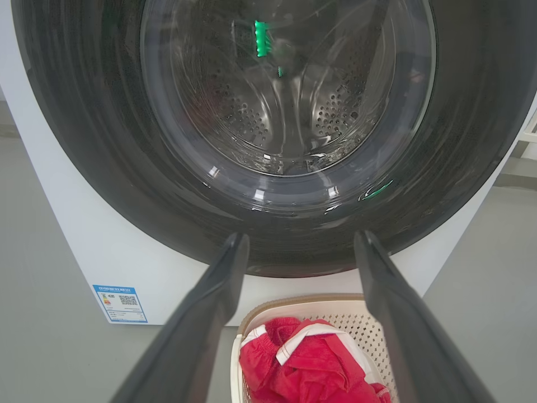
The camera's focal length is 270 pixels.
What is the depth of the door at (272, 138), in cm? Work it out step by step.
Actual span: about 47.2 cm
Edges: (57, 138), (514, 138)
Span in the image = 514 - 57 = 457 px
Depth = focal length * actual span / span in the image = 270 * 47.2 / 457 = 27.9 cm
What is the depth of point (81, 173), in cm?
28.9
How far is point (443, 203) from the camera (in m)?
0.336
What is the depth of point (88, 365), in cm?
45.6
